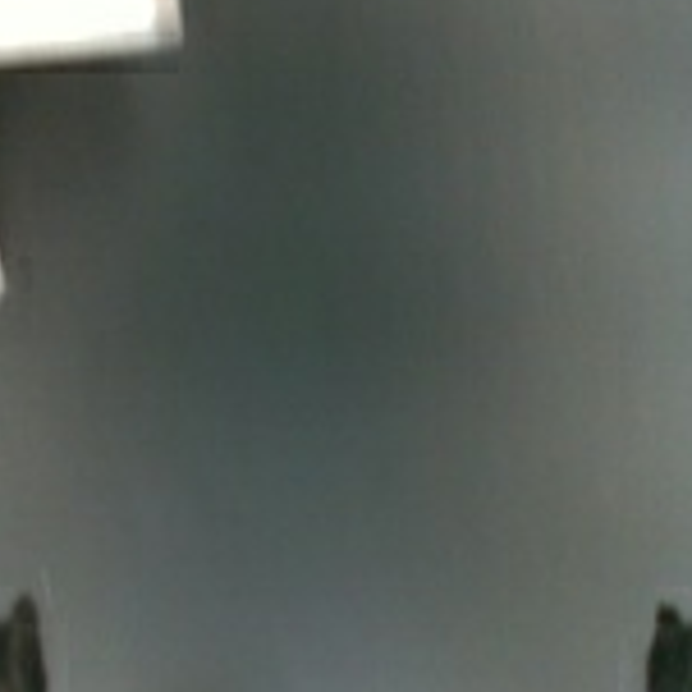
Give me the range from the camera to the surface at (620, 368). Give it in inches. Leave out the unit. 6.1
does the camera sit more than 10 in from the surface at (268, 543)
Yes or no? No
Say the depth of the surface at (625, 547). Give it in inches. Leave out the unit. 6.3
